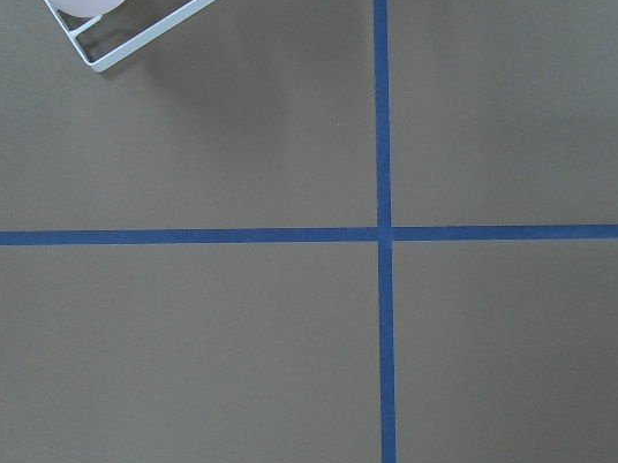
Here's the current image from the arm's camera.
In this picture, how far from the camera is the spot at pixel x=303, y=52 in mm? No need to be exact.
389 mm
In this picture, how far from the camera is the spot at pixel x=359, y=332 in mm? No need to be exact.
375 mm
In this picture, how far from the camera is the spot at pixel x=195, y=392 in mm? No need to be exact.
375 mm
